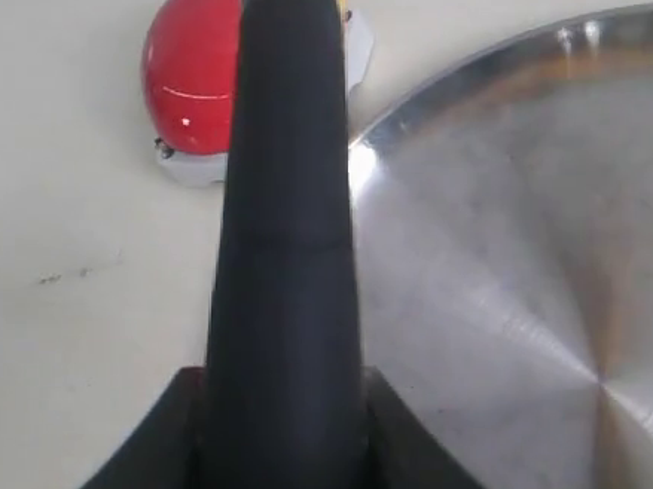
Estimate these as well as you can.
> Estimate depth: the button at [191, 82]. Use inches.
11.8
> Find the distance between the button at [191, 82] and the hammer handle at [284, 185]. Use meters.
0.214
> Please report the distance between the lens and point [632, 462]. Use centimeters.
22.6
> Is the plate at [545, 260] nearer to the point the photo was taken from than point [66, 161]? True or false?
true
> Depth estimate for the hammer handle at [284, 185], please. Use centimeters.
10.1
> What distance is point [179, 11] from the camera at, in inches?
12.0
